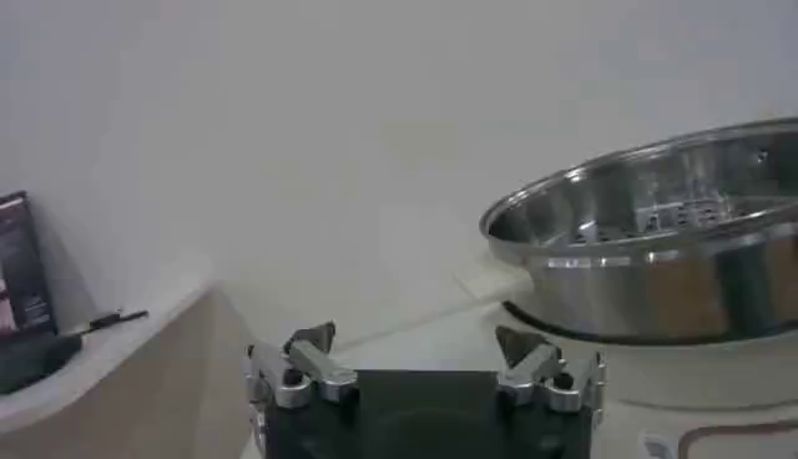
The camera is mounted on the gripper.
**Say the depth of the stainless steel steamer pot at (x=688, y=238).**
about 23.9 cm

